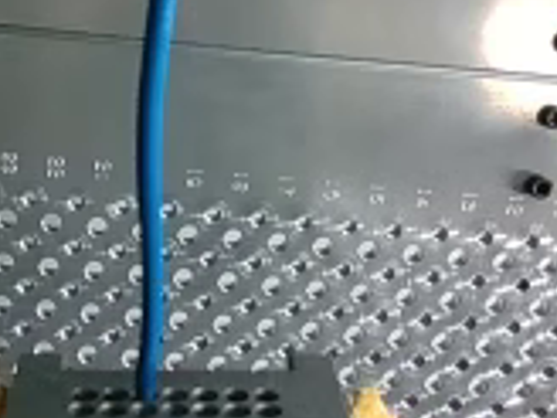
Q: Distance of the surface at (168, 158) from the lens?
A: 0.437 m
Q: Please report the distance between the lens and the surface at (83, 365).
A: 0.455 m
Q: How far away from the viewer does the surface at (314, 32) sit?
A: 0.432 m
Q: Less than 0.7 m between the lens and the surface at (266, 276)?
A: yes
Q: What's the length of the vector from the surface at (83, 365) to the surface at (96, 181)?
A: 0.086 m
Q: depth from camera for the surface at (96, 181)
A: 0.436 m
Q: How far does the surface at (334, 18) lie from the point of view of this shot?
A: 0.432 m
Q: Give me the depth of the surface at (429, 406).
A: 0.479 m
